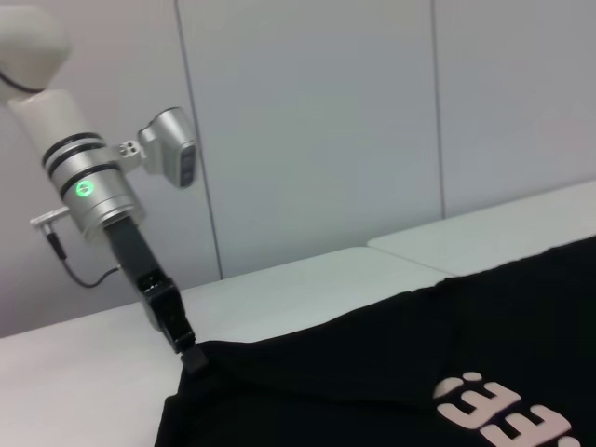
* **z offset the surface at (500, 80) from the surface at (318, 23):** 14.0 centimetres.
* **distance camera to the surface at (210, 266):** 83.9 centimetres.
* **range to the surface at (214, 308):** 68.1 centimetres.
